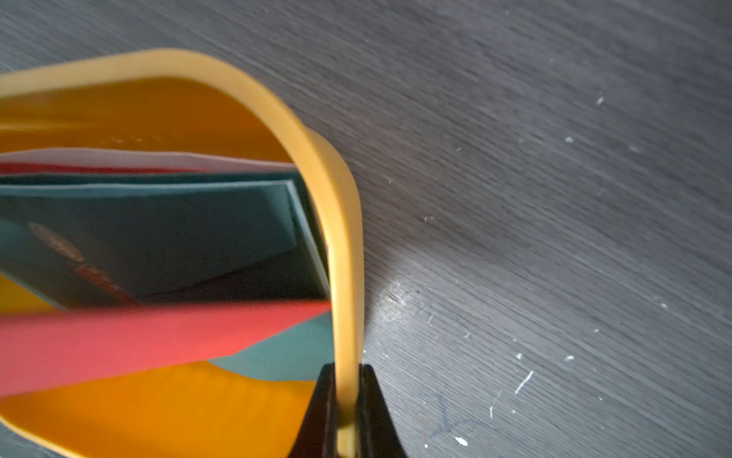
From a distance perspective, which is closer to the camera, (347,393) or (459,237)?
(347,393)

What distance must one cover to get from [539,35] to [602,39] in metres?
0.020

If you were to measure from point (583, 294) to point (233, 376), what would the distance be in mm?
196

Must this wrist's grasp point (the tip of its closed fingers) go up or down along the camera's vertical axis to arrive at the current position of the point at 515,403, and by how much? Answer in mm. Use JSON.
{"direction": "down", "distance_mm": 37}

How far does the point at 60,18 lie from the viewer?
0.472 feet

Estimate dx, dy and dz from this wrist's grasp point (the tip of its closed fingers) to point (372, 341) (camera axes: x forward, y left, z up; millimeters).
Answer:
(57, -9, -11)

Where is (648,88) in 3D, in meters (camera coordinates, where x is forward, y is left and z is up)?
(0.088, -0.101, 0.045)

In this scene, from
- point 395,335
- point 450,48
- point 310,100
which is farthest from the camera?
point 395,335

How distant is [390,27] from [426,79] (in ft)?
0.078

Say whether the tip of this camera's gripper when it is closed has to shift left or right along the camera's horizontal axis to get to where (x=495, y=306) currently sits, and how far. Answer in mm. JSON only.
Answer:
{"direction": "right", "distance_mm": 68}

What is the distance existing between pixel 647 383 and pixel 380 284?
12.8 centimetres

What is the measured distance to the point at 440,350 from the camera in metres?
0.141

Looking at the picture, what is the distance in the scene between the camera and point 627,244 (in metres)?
0.103

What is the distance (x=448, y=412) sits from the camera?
0.152m

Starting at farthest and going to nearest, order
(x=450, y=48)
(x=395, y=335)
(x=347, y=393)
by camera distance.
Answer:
(x=395, y=335), (x=450, y=48), (x=347, y=393)

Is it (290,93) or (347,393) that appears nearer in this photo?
(347,393)

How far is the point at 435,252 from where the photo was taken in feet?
0.413

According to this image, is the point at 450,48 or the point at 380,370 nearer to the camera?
the point at 450,48

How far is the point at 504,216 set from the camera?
11.2 centimetres

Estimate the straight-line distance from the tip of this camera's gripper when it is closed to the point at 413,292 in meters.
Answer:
0.054

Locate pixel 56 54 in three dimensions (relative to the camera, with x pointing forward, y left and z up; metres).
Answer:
(0.152, 0.178, 0.097)

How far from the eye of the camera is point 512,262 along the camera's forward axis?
117 mm

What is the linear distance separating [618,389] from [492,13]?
164 millimetres

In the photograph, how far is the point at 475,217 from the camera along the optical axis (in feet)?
0.380

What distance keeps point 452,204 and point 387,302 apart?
0.060 meters

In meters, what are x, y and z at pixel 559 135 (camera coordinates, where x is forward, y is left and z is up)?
(0.099, -0.079, 0.034)

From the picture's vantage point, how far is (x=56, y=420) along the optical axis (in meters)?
0.149
